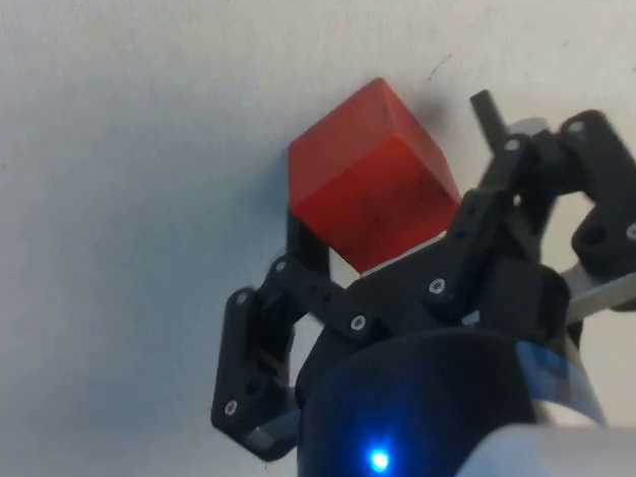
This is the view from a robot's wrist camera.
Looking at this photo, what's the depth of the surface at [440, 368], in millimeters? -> Roughly 114 mm.
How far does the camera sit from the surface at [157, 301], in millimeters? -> Roughly 323 mm.
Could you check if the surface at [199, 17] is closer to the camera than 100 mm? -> No.
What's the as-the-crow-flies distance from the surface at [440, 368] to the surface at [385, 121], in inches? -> Roughly 5.0 in.
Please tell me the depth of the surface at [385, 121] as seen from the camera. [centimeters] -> Roughly 22.4 cm.
